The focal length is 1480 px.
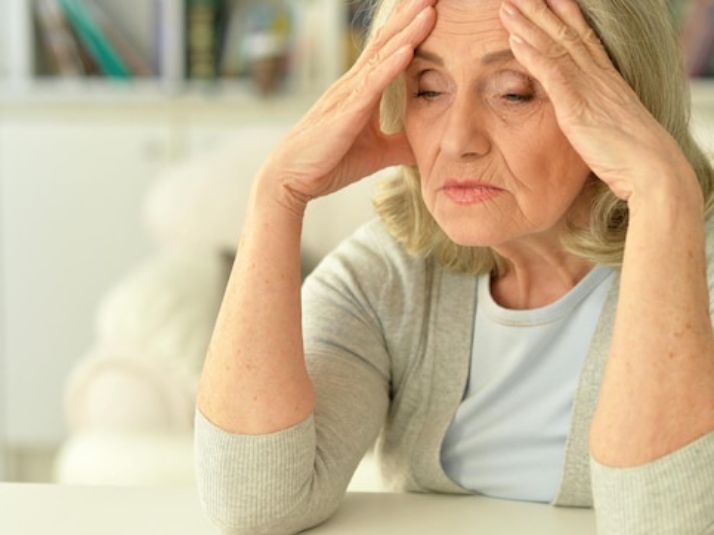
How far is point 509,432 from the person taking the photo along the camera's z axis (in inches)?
56.2

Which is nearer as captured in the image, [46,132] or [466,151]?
[466,151]

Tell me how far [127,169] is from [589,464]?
9.24ft

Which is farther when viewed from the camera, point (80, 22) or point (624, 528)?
point (80, 22)

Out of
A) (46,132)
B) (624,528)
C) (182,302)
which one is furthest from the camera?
(46,132)

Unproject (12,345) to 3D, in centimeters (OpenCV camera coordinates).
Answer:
(-95, 21, 406)

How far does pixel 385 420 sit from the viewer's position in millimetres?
1480

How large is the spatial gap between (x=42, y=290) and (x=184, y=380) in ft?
4.42

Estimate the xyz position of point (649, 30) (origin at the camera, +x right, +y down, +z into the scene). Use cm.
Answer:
(26, -21, 132)

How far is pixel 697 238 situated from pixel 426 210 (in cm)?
37

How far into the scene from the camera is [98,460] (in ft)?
9.02

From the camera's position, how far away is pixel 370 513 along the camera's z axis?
1.26 m

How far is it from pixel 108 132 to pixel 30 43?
15.9 inches

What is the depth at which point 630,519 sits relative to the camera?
3.66ft

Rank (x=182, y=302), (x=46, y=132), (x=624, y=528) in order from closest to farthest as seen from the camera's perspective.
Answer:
1. (x=624, y=528)
2. (x=182, y=302)
3. (x=46, y=132)

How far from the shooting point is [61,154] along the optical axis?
3990 millimetres

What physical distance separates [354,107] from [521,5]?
0.57 feet

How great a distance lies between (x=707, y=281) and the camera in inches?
49.4

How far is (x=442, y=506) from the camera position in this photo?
1289 mm

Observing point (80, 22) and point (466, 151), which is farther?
point (80, 22)

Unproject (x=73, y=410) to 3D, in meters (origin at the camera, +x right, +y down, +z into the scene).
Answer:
(-0.56, 0.28, 2.90)

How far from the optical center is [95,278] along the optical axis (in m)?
4.04

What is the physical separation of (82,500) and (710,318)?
54cm
